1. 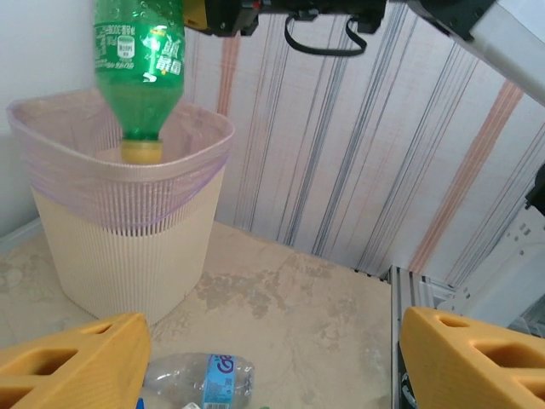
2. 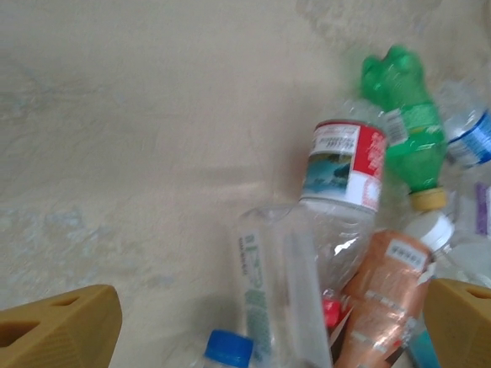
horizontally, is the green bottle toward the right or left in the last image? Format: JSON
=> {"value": "right"}
